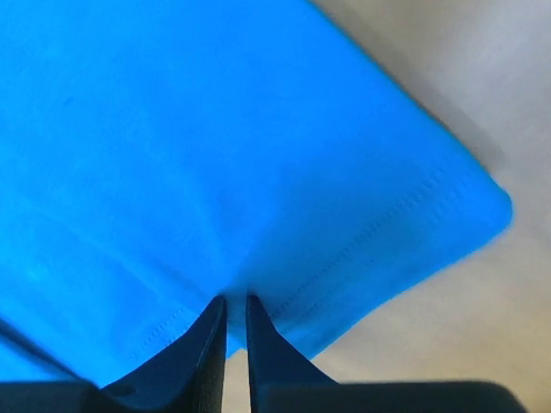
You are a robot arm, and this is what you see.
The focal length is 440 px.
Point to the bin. No bin in view, so I can't say.
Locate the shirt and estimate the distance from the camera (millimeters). (138, 147), 126 mm
